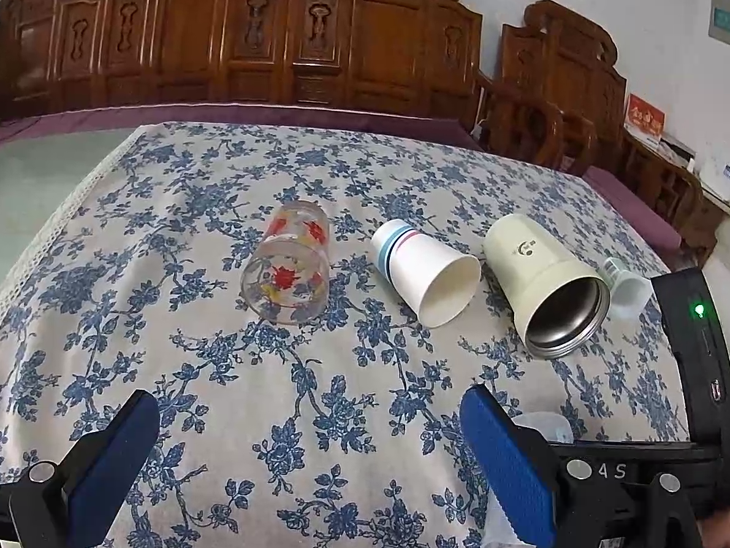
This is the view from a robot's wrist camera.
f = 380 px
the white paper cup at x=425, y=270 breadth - 2.3 inches
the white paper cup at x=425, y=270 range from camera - 11.0 inches
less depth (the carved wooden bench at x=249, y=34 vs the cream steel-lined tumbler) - the cream steel-lined tumbler
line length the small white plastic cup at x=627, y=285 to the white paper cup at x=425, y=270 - 11.1 inches
